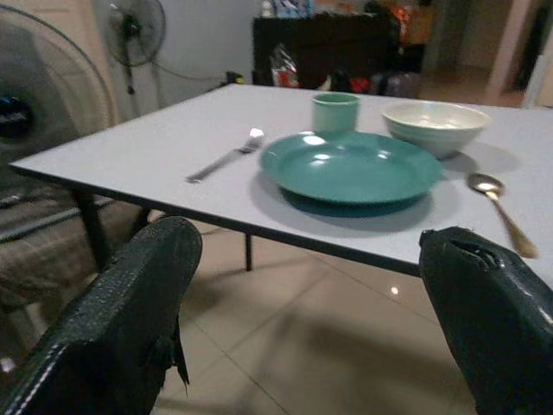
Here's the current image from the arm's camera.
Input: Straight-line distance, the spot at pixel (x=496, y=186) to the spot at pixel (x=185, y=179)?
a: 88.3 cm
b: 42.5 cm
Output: b: 42.5 cm
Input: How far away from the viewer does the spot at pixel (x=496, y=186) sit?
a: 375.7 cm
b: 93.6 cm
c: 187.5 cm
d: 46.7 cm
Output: d: 46.7 cm
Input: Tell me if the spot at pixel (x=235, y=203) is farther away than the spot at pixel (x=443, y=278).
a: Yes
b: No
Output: a: Yes
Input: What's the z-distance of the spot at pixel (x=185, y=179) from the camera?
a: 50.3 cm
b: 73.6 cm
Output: a: 50.3 cm
